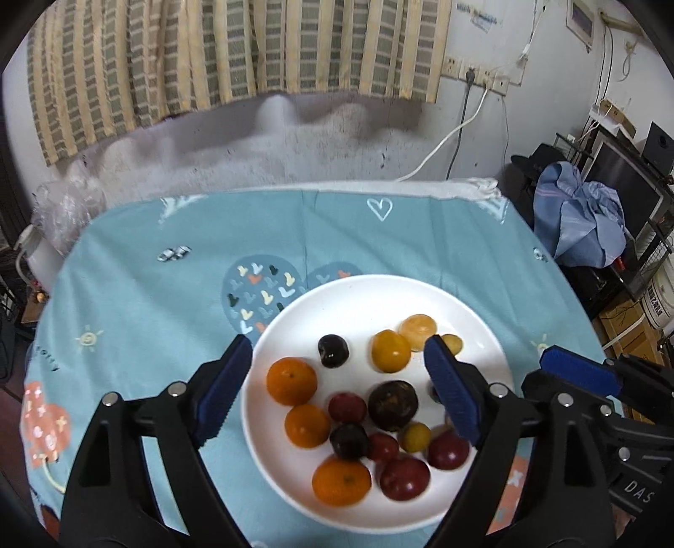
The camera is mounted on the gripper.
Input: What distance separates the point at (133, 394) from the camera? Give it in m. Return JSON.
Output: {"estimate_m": 0.186}
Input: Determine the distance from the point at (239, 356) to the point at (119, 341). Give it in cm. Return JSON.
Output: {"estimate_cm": 25.9}
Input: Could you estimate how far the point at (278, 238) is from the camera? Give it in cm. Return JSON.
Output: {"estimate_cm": 33.4}
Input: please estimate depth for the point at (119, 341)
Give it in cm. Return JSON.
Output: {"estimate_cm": 22.0}
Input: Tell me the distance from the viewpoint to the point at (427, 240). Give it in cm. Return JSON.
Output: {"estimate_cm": 35.3}
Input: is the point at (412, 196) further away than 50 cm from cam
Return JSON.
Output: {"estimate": false}
